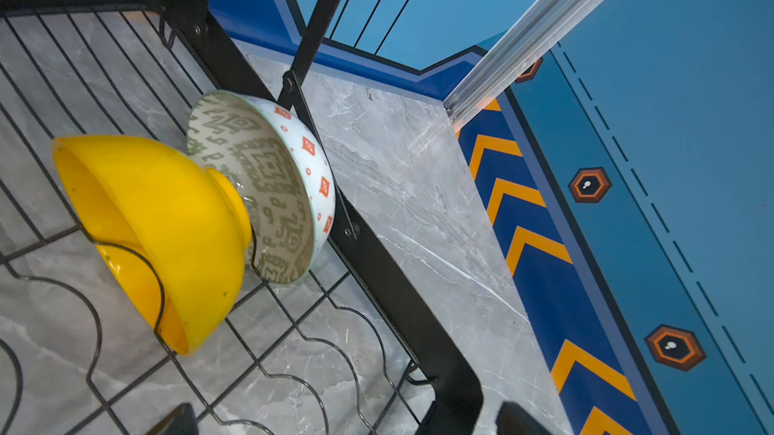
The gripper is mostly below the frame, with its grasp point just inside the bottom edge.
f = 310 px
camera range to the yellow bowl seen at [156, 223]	12.2 cm
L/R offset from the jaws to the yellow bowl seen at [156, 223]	Left by 7.7 cm
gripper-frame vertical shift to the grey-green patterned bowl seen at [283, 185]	Up by 1.8 cm
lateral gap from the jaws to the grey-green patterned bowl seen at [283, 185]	Left by 5.4 cm
